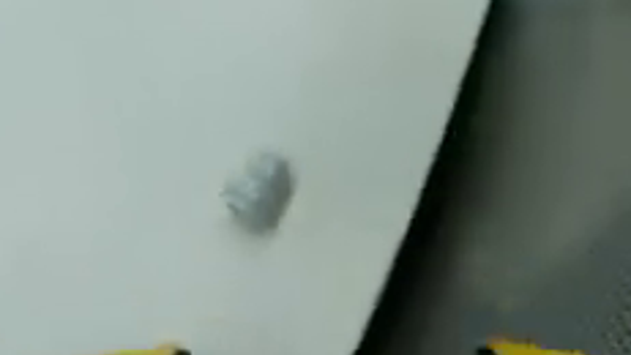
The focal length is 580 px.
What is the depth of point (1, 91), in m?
0.276
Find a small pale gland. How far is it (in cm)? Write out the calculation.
Location: (258, 192)
Edge pixels: (234, 221), (290, 165)
Span in pixels = sqrt((290 - 234)^2 + (221 - 165)^2) = 79 px
Actual span: about 3.7 cm
Distance = focal length * actual span / span in pixels = 580 * 3.7 / 79 = 27.2 cm
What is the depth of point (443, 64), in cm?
31.6
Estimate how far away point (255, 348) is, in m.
0.228
